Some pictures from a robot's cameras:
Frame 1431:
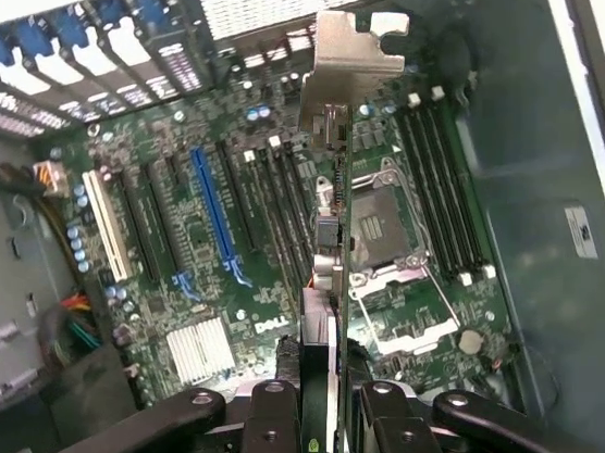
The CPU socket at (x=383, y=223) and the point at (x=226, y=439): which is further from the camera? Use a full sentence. Seen from the camera, of the CPU socket at (x=383, y=223) and the point at (x=226, y=439) the further one is the CPU socket at (x=383, y=223).
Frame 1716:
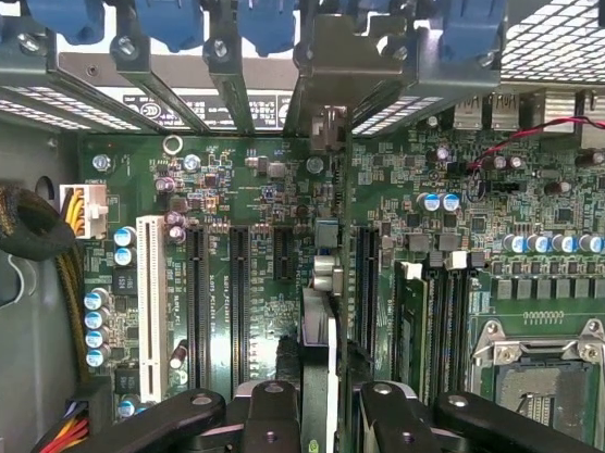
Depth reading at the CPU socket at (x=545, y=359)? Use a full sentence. The distance between the camera and the CPU socket at (x=545, y=359) comes out to 22.2cm.
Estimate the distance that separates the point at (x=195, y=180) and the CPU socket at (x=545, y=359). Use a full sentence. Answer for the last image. As the crow flies, the point at (x=195, y=180) to the CPU socket at (x=545, y=359) is 20.0cm.
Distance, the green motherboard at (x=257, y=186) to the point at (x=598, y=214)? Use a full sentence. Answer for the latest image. Measured in 3D, the distance from the green motherboard at (x=257, y=186) to the point at (x=598, y=214) is 17.5cm.
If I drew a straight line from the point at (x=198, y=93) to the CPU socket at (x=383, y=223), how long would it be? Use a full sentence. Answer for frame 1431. Going straight from the point at (x=198, y=93) to the CPU socket at (x=383, y=223) covers 17.9cm.
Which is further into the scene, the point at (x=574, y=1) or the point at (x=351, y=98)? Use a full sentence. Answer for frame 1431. For the point at (x=574, y=1) versus the point at (x=351, y=98), the deeper object is the point at (x=574, y=1).
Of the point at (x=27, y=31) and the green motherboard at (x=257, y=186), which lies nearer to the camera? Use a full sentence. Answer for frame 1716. Between the point at (x=27, y=31) and the green motherboard at (x=257, y=186), the lens is nearest to the point at (x=27, y=31).
